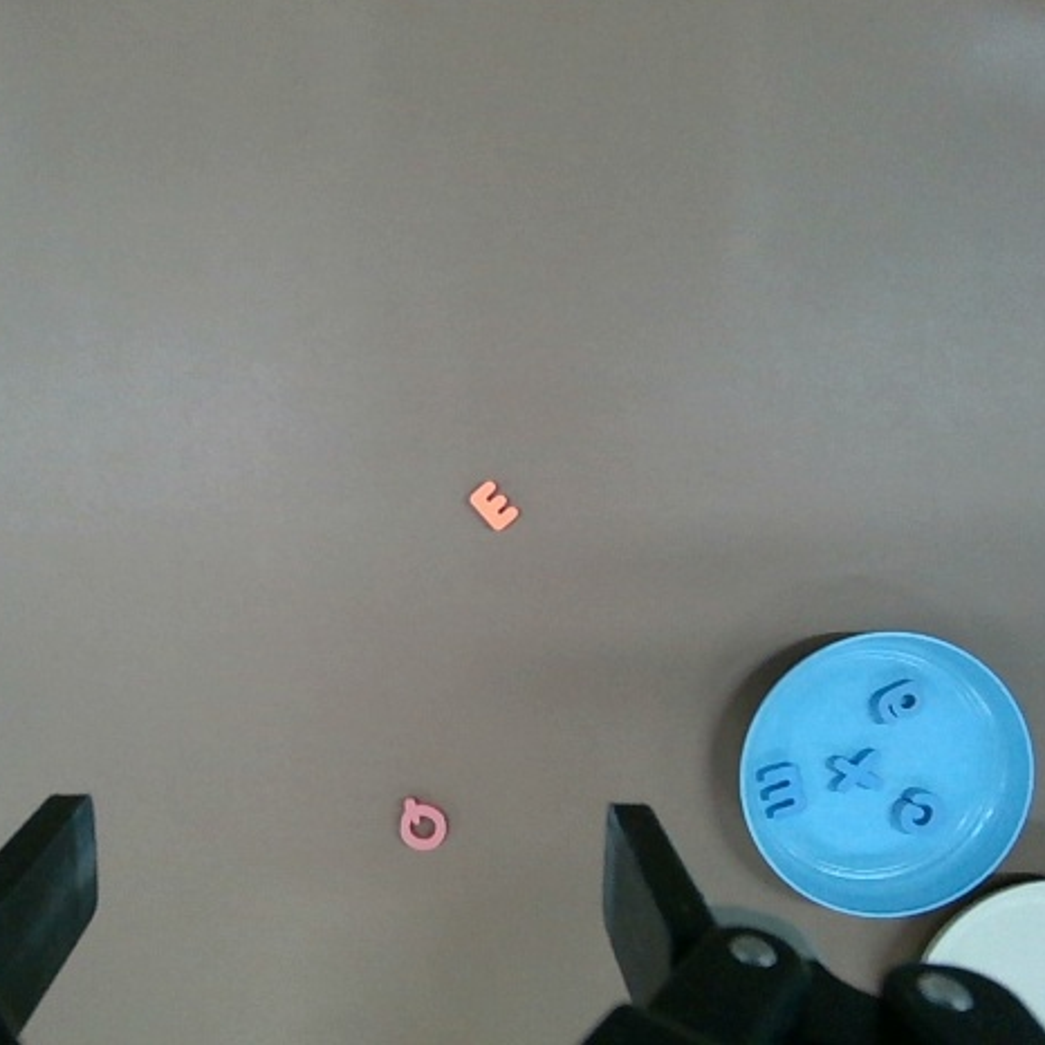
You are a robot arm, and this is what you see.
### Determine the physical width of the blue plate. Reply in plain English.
The estimated width of the blue plate is 19.5 cm.

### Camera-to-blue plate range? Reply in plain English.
The z-distance from the camera to the blue plate is 60.4 cm.

